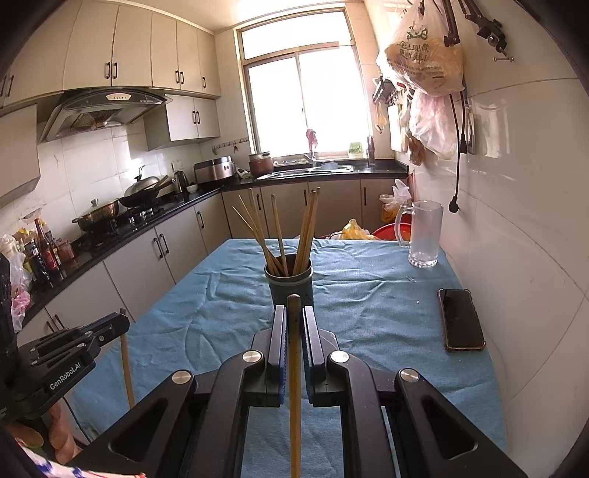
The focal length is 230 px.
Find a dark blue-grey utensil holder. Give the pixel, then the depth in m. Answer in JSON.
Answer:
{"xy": [289, 283], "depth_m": 0.357}

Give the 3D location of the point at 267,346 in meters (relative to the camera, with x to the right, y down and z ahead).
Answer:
(-0.009, 0.038, 0.086)

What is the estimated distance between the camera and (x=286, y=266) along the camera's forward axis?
1.327ft

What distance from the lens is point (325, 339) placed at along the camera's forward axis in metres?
0.093

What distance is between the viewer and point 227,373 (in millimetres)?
68

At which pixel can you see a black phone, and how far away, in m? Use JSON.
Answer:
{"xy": [459, 319], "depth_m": 0.310}

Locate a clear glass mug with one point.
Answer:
[423, 235]

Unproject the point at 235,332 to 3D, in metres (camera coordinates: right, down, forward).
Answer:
(-0.102, 0.143, 0.390)

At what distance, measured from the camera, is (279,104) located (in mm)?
1870

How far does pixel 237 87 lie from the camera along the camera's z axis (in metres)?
1.765

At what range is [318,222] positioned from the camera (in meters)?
1.654

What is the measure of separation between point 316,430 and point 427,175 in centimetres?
111.1

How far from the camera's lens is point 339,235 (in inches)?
40.08

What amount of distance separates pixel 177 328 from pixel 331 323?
307 mm

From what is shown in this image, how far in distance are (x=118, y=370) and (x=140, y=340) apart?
0.089 m

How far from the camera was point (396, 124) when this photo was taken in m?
1.308

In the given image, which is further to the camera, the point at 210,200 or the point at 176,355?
the point at 210,200

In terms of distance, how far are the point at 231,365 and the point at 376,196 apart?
5.098ft

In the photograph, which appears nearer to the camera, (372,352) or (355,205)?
(372,352)

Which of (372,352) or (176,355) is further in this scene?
(176,355)

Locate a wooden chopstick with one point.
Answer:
[294,396]
